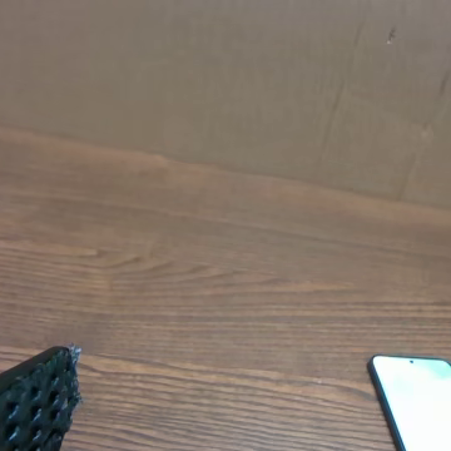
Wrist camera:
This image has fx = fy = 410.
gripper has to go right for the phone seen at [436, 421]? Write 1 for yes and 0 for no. 1
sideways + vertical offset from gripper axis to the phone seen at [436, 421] 12.0 centimeters to the right; 18.6 centimeters down
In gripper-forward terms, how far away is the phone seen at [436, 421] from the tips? around 13.2 centimeters
